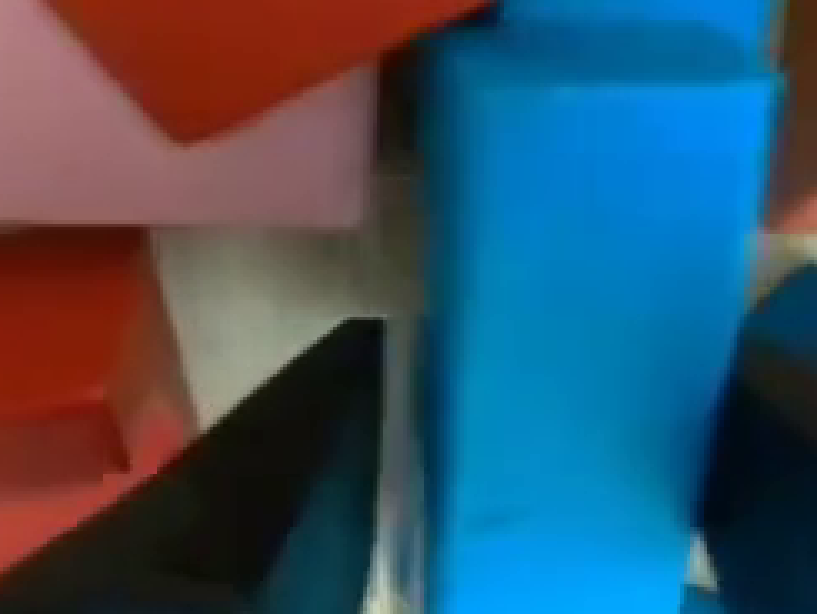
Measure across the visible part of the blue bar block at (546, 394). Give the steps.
Real size ≈ 2.4 cm
Edges: (423, 391), (720, 399)
Size in the image = √((720 − 423)² + (399 − 391)²) = 297 px
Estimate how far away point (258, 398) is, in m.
0.085
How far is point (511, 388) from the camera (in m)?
0.083
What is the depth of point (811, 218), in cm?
11.3
